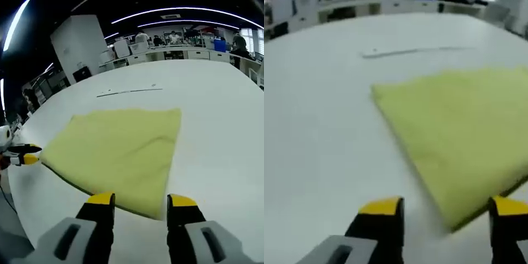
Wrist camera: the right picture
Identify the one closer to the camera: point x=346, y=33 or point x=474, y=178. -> point x=474, y=178
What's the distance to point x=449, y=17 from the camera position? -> 30.1 inches
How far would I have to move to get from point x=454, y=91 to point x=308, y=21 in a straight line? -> 84.1 inches
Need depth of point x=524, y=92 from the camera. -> 9.5 inches
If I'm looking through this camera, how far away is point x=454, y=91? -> 9.7 inches
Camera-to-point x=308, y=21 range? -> 62.6 inches
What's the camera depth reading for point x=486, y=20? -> 73.6 inches
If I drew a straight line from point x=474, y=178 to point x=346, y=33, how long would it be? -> 23.1 inches
